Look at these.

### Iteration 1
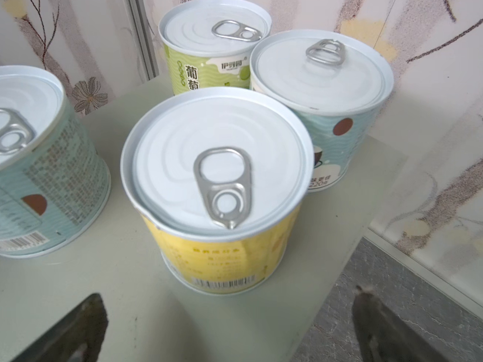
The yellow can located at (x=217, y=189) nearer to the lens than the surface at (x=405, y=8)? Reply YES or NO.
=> YES
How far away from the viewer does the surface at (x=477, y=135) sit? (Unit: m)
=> about 0.358m
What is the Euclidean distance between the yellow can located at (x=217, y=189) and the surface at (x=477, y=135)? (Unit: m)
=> about 0.429m

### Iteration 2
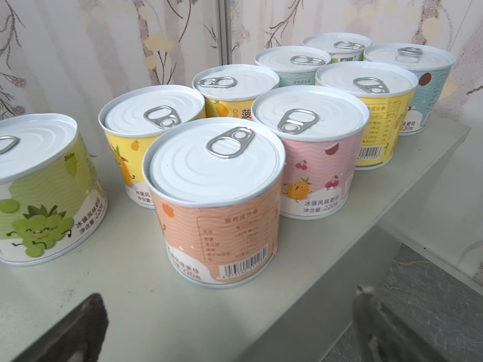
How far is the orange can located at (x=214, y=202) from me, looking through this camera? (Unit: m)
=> about 0.108m
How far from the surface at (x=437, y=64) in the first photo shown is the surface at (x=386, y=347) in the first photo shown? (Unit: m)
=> about 0.388m

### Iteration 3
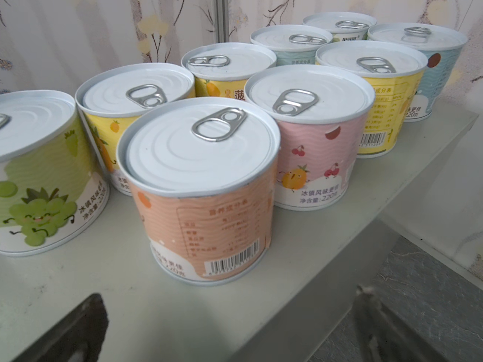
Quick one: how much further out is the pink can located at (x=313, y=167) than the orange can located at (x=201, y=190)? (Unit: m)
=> about 0.050m
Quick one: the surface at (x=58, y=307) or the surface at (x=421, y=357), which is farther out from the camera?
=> the surface at (x=58, y=307)
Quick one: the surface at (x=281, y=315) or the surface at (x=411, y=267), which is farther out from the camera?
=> the surface at (x=411, y=267)

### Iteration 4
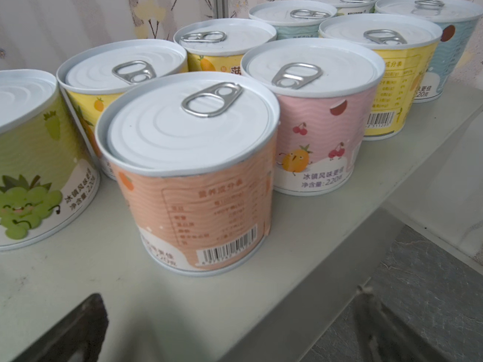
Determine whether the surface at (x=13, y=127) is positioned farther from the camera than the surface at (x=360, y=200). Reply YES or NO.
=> NO
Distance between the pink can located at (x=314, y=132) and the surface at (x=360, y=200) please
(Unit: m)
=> about 0.053m
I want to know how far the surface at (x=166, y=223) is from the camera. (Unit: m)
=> about 0.097m
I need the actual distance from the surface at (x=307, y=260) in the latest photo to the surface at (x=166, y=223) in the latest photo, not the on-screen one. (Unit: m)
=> about 0.070m
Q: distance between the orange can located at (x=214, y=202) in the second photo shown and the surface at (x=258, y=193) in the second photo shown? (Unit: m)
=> about 0.020m
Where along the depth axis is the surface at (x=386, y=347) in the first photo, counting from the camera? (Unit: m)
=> about 0.081m
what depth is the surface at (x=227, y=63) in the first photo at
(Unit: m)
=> about 0.147m
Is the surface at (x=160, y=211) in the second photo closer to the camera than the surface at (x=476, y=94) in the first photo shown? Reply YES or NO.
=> YES
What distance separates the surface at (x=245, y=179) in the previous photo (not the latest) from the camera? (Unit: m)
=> about 0.096m
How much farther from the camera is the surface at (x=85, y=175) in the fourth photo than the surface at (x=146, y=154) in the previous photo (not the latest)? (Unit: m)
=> 0.036m
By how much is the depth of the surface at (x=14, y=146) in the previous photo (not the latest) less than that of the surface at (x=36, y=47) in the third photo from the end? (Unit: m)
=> 0.420m
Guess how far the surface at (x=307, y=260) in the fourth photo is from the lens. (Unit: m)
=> about 0.125m
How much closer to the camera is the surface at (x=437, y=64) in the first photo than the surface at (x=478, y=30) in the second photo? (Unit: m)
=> 0.059m
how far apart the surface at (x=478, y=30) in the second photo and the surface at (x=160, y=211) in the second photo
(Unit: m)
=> about 0.549m
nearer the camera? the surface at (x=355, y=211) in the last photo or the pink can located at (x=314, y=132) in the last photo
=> the pink can located at (x=314, y=132) in the last photo
